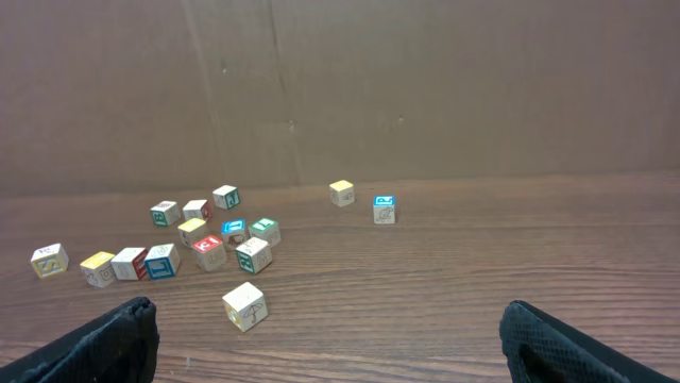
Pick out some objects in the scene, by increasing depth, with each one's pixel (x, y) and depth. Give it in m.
wooden alphabet block: [245, 305], 0.332 m
wooden alphabet block: [254, 254], 0.412 m
wooden alphabet block: [98, 269], 0.420 m
wooden alphabet block: [129, 264], 0.424 m
wooden alphabet block: [162, 261], 0.425 m
wooden alphabet block: [210, 252], 0.431 m
wooden alphabet block: [267, 229], 0.459 m
wooden alphabet block: [52, 260], 0.461 m
wooden alphabet block: [234, 233], 0.463 m
wooden alphabet block: [193, 230], 0.478 m
wooden alphabet block: [384, 206], 0.483 m
wooden alphabet block: [201, 209], 0.541 m
wooden alphabet block: [341, 192], 0.547 m
wooden alphabet block: [166, 213], 0.551 m
wooden alphabet block: [227, 197], 0.586 m

